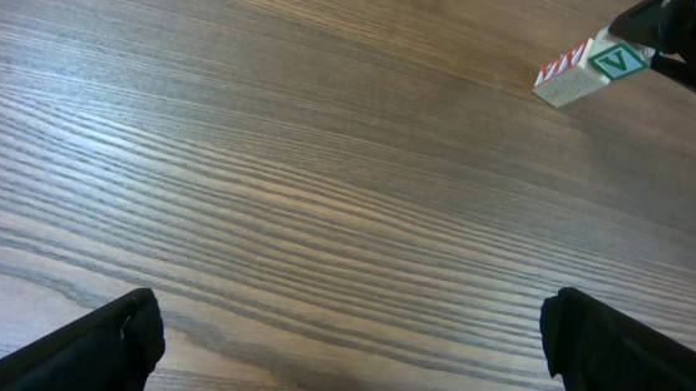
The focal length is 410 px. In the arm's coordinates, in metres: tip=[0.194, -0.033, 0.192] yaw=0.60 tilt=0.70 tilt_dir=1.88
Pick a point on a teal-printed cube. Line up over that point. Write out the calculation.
Teal-printed cube: at (617, 63)
Spot straight below the gripper: (287, 270)
Offset right in the image ≈ 0.227 m
Offset up in the image ≈ 0.151 m
Image right, in the arm's axes = (cos(yaw), sin(yaw)) = (cos(0.60), sin(0.60)) = (0.825, 0.565)
Image up, in the arm's axes = (-sin(yaw), cos(yaw)) = (-0.565, 0.825)
Move = offset right × image right + offset up × image up = 0.227 × (0.825, 0.565) + 0.151 × (-0.565, 0.825) = (0.102, 0.253) m
Goal = tip + move = (0.194, -0.033) + (0.102, 0.253) = (0.296, 0.220) m
Length of the move = √(0.102² + 0.253²) = 0.273 m
Lined up already (within 0.02 m)? 0.273 ≥ 0.02, so no
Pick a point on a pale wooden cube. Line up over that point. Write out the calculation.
Pale wooden cube: at (567, 79)
Spot straight below the gripper: (287, 270)
Offset right in the image ≈ 0.220 m
Offset up in the image ≈ 0.156 m
Image right, in the arm's axes = (cos(yaw), sin(yaw)) = (cos(0.60), sin(0.60)) = (0.825, 0.565)
Image up, in the arm's axes = (-sin(yaw), cos(yaw)) = (-0.565, 0.825)
Move = offset right × image right + offset up × image up = 0.220 × (0.825, 0.565) + 0.156 × (-0.565, 0.825) = (0.093, 0.253) m
Goal = tip + move = (0.194, -0.033) + (0.093, 0.253) = (0.287, 0.220) m
Length of the move = √(0.093² + 0.253²) = 0.270 m
Lined up already (within 0.02 m)? 0.270 ≥ 0.02, so no
